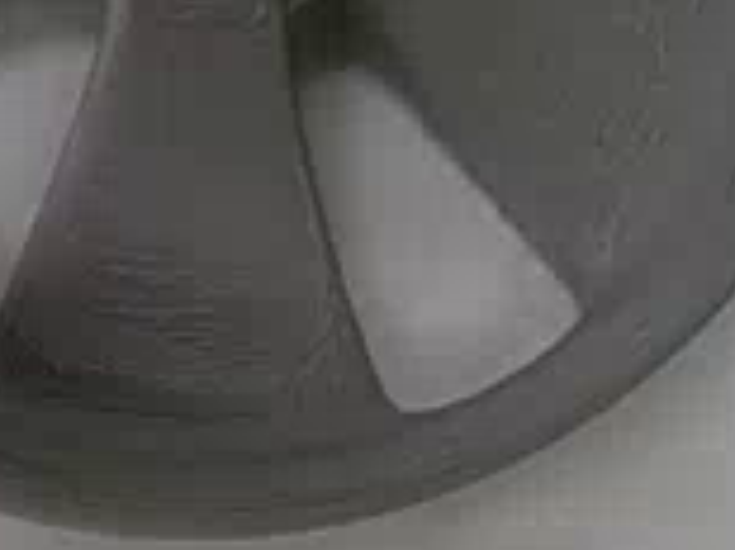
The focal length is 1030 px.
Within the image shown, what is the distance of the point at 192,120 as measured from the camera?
0.223 m

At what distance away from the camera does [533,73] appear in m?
0.253

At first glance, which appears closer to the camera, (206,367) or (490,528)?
(206,367)

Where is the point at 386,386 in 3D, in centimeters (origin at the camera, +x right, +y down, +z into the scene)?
(0.3, 2.7, 25.1)

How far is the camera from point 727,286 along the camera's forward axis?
22.6 centimetres

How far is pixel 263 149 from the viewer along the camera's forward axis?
0.227 m

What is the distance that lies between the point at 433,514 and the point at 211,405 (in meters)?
0.064

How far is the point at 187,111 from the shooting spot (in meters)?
0.223

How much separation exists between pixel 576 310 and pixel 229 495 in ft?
0.342

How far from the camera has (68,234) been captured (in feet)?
0.726

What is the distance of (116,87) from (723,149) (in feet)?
0.434

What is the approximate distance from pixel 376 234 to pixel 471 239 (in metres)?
0.023

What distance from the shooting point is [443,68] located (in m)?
0.252

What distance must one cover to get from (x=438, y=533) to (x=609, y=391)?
59 millimetres

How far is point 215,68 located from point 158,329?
0.191ft

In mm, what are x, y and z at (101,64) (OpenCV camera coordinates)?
(-58, -46, 219)

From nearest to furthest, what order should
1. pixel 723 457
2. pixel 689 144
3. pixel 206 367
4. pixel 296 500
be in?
pixel 296 500 → pixel 206 367 → pixel 689 144 → pixel 723 457

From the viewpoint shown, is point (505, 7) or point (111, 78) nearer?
point (111, 78)

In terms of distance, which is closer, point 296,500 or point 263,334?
point 296,500

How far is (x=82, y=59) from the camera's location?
0.242 meters

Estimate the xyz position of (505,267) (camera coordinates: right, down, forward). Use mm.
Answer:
(31, -1, 262)

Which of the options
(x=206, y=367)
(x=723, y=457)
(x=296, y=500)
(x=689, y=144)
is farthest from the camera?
(x=723, y=457)

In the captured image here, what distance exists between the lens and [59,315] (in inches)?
8.70
